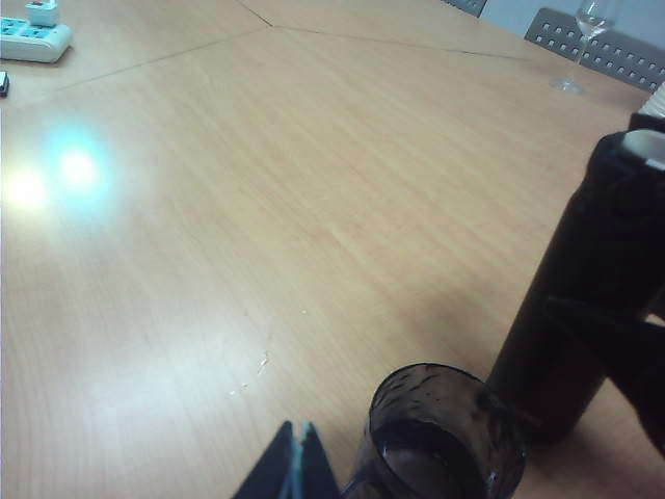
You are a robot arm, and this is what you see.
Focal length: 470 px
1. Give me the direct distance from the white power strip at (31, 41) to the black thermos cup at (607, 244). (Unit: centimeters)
roughly 82.9 centimeters
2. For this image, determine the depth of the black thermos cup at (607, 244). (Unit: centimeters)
roughly 23.1 centimeters
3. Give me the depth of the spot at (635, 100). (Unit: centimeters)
roughly 102.9 centimeters
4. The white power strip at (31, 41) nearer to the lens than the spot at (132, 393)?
no
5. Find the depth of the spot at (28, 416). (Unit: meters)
roughly 0.302 meters
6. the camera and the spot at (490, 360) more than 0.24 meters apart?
yes
